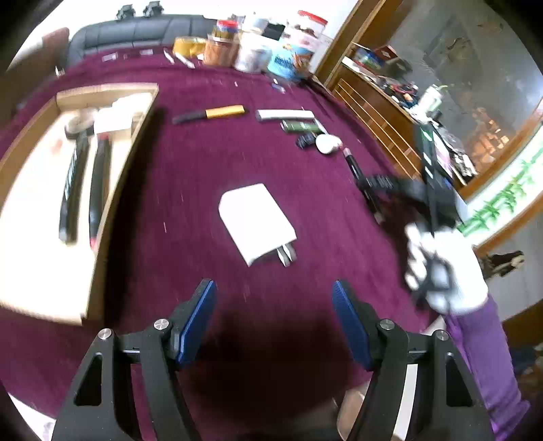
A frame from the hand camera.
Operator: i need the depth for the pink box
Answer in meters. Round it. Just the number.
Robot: No pink box in this image.
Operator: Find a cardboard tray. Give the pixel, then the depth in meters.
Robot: (x=112, y=190), 0.12 m
